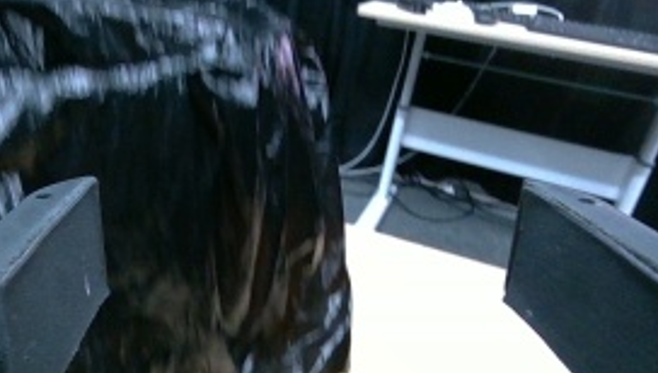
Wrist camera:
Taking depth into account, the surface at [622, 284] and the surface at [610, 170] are 6ft apart.
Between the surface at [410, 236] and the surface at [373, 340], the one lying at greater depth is the surface at [410, 236].
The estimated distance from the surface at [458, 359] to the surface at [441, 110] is 6ft.
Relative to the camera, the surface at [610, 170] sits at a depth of 6ft.
